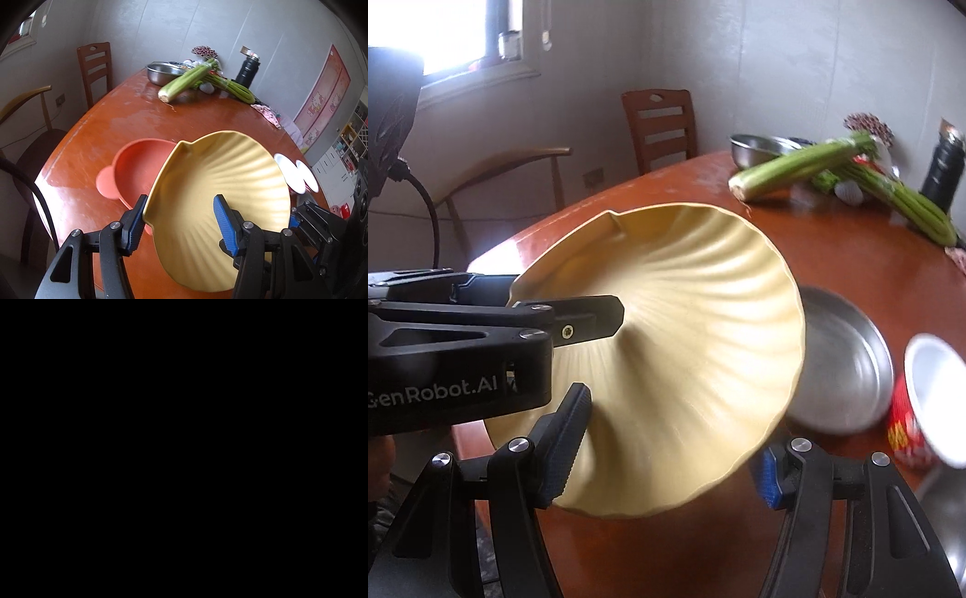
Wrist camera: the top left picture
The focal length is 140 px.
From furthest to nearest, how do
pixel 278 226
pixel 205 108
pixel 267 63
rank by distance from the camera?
pixel 267 63, pixel 205 108, pixel 278 226

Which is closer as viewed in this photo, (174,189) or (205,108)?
(174,189)

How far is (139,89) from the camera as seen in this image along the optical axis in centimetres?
42.1

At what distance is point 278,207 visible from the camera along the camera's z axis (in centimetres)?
12.5

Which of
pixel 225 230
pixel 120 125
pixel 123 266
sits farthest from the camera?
pixel 120 125

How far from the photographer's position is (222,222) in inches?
3.72

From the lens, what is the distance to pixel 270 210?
5.06 inches

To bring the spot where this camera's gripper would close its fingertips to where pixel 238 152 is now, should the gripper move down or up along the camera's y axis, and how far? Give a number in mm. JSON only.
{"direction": "up", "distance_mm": 44}

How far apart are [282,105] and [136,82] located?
1.574m

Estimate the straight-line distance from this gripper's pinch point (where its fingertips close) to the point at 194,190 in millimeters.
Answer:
15

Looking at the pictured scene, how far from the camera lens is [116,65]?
93.0 cm

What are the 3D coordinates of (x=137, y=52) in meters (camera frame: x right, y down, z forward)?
(-0.372, -0.897, 0.871)

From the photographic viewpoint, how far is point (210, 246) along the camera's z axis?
111 millimetres

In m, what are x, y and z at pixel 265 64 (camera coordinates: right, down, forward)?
(0.776, -0.900, 0.921)

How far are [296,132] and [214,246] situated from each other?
150.6cm

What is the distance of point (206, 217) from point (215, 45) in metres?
1.256

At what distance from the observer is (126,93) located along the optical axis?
37.8 centimetres

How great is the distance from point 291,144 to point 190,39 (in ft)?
3.411

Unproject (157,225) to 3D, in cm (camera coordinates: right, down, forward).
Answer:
(-2.0, 5.3, 10.5)

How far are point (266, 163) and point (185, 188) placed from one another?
0.316 feet

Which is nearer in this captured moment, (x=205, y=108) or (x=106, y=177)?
(x=106, y=177)

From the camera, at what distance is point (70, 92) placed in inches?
31.87

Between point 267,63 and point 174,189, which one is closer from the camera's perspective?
point 174,189

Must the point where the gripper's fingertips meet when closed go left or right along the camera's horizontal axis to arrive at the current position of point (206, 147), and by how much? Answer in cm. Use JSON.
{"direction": "right", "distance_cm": 2.5}

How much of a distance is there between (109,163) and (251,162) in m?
0.204

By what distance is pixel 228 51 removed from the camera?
0.882m

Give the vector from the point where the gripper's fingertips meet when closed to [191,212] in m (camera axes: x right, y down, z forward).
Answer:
(0.008, 0.014, -0.002)
